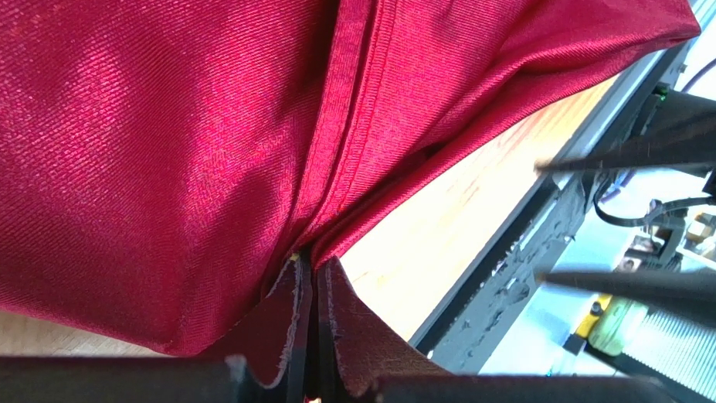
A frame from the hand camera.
**Question:** Distance between pixel <161, 223> and the napkin at <164, 128> please
Use cm. Reply in plain English.
**Answer:** The distance is about 2.2 cm.

**Question:** is pixel <600, 204> nearer to camera compared to pixel <326, 320>
Reply YES or NO.
**Answer:** NO

**Question:** Is pixel <345, 124> further away from the camera than pixel <140, 268>? Reply YES or NO.
**Answer:** YES

**Question:** How far does pixel <388, 233> sit from pixel <140, 268>? Use cm. Reply in plain English.
**Answer:** Somewhere around 10.8 cm.

